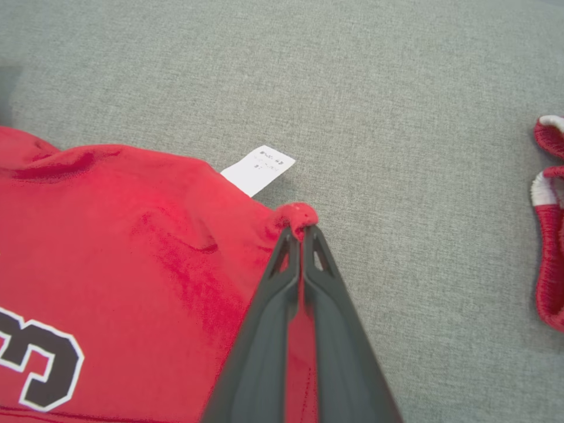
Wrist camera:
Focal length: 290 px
- If I drew a straight line from the white care label at (258, 168) to the surface at (329, 147), how long would it be, in inches? Number only. Not visible? Then just say "null".
= 2.0
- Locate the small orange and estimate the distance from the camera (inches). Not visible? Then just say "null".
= null
